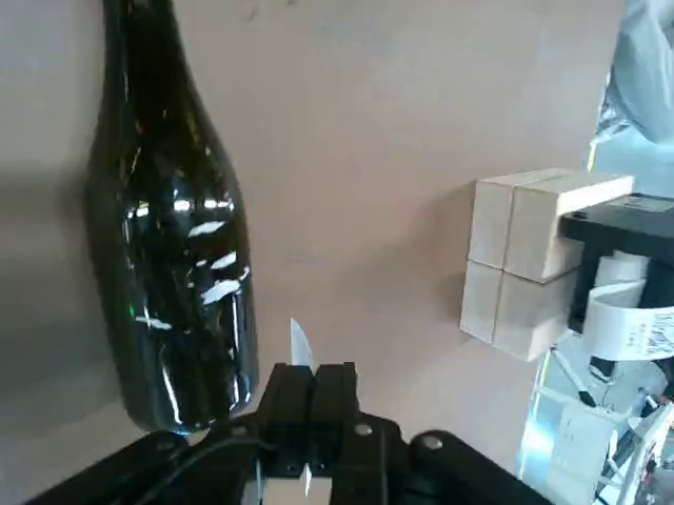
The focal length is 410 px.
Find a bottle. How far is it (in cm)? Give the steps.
Location: (174, 253)
Edges: (85, 224), (242, 204)
Apparent span = sqrt((242 - 85)**2 + (224 - 204)**2) = 158 px
Real span ~ 7.9 cm
Depth = focal length * real span / apparent span = 410 * 7.9 / 158 = 20.5 cm
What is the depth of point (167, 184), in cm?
19.9
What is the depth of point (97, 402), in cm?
27.6
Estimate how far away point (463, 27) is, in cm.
39.2
